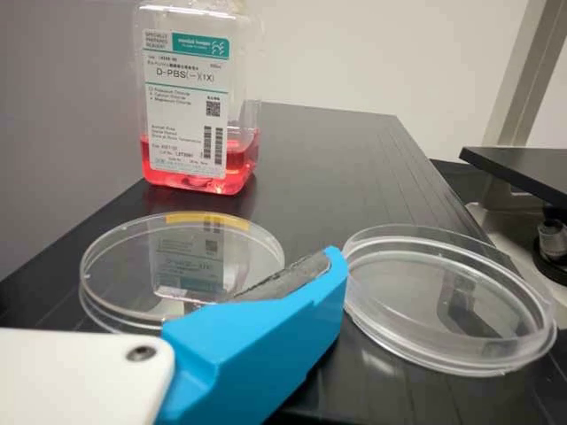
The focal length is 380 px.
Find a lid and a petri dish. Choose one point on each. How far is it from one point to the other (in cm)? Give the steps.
Lid: at (160, 266), depth ≈ 19.2 cm
Petri dish: at (444, 300), depth ≈ 18.7 cm
Difference in the image plane ≈ 13.9 cm
Depth difference = 19.2 - 18.7 = 0.5 cm
Total distance = √(difference in the image plane² + depth difference²) = √(13.9² + 0.5²) = 13.9 cm
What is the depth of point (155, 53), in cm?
24.4
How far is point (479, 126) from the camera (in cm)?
101.2
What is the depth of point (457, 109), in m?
0.99
